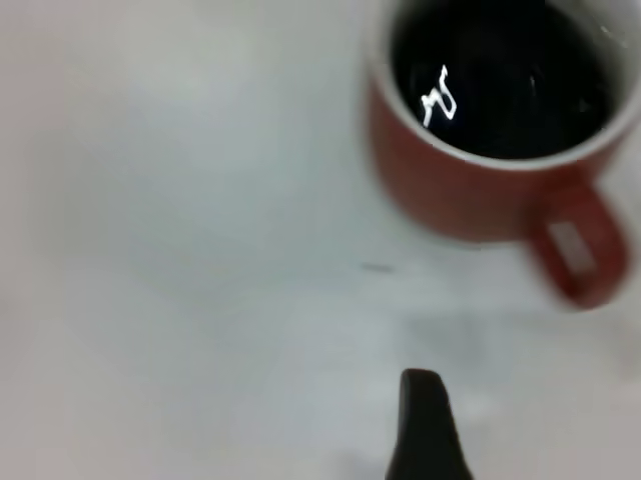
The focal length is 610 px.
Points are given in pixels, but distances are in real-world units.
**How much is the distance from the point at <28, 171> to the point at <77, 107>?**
roughly 41 millimetres

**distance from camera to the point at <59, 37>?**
roughly 320 millimetres

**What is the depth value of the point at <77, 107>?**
roughly 312 millimetres

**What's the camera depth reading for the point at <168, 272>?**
roughly 293 millimetres

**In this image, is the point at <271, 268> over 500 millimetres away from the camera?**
no

